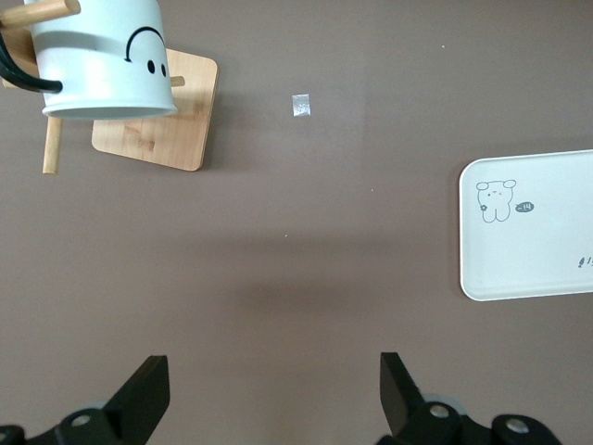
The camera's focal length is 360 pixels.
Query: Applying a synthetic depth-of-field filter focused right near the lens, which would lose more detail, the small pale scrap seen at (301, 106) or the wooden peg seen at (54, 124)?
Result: the small pale scrap
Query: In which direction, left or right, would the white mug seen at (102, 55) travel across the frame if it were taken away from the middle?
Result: left
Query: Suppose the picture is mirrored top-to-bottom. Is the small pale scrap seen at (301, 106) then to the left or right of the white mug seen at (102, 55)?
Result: right
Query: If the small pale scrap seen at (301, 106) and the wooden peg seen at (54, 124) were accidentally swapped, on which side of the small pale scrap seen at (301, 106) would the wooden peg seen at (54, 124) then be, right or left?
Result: right
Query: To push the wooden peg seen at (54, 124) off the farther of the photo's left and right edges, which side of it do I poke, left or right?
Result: left
